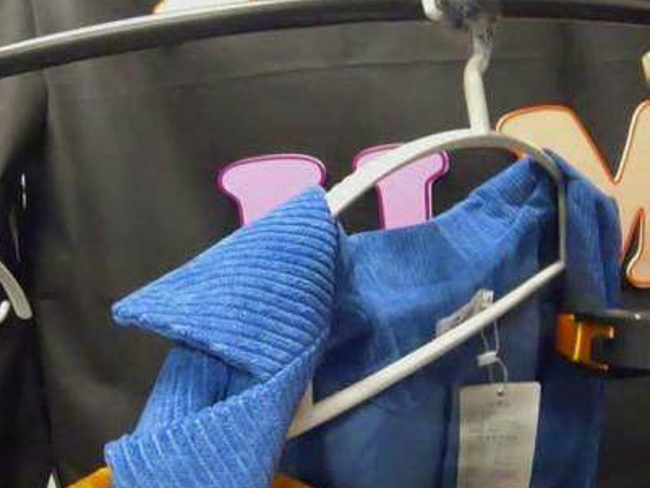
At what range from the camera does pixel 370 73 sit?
0.678 meters

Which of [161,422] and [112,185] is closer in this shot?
[161,422]

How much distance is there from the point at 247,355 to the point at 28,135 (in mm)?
767

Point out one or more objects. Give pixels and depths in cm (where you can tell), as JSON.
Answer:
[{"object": "black rail", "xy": [151, 39], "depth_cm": 21.1}, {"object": "paper tag", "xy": [496, 433]}, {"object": "blue ribbed garment", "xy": [265, 354], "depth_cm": 12.2}]

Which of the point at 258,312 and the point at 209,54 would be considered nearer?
the point at 258,312

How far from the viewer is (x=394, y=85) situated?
679mm

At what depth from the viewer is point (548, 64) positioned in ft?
2.192

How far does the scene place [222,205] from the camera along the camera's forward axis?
2.315 ft

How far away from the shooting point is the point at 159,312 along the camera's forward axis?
0.120 meters

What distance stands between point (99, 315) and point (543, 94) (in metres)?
0.755

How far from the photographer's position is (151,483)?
0.103 m

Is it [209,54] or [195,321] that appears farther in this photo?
[209,54]

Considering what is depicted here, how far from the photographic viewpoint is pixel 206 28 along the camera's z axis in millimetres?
215

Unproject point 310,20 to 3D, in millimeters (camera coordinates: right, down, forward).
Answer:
(-1, -117, 222)

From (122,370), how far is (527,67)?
791 mm

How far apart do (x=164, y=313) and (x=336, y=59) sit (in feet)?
2.097

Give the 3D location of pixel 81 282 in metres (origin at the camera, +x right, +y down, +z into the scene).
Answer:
(-0.366, 0.070, 0.722)

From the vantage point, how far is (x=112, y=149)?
2.310 ft
